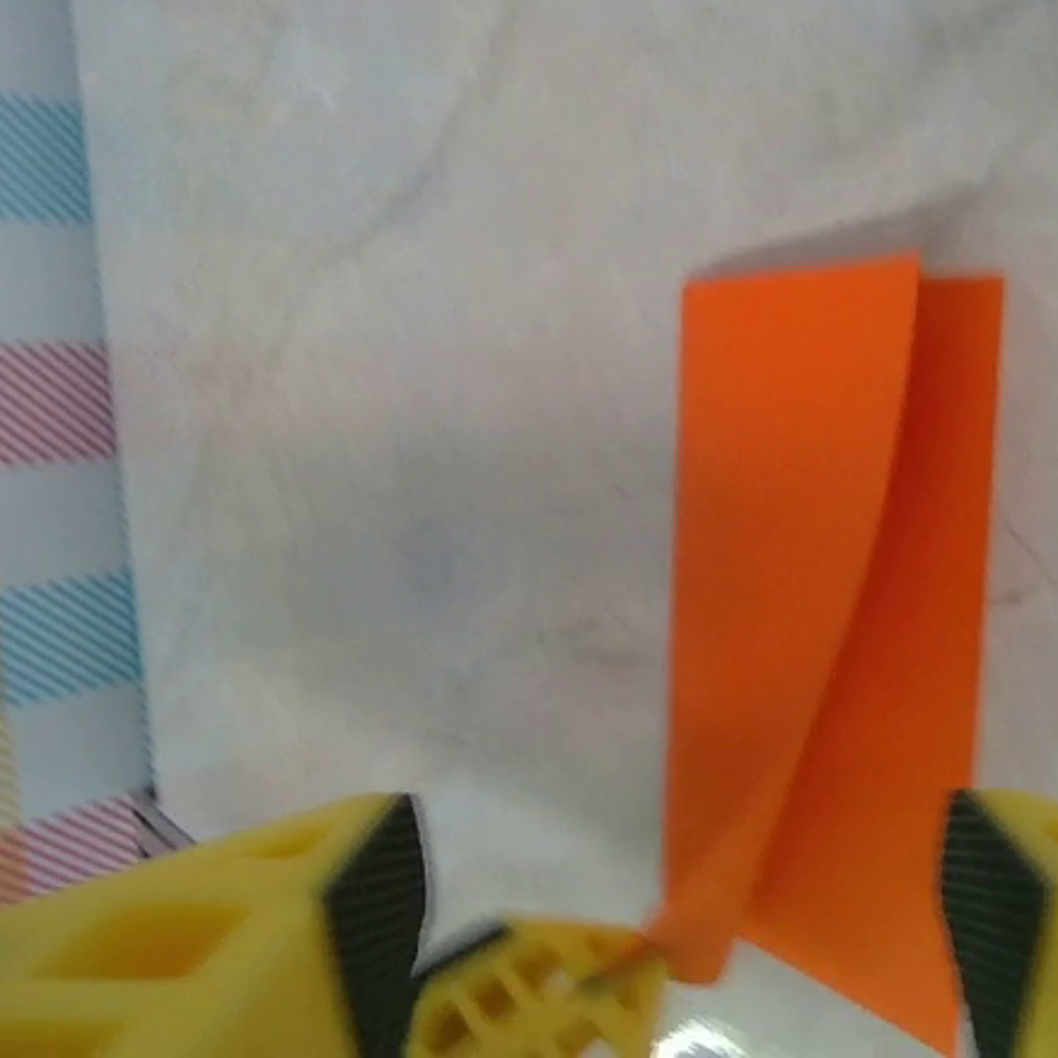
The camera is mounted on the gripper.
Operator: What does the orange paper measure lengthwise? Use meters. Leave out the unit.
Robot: 0.190
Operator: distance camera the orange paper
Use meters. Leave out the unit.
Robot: 0.233
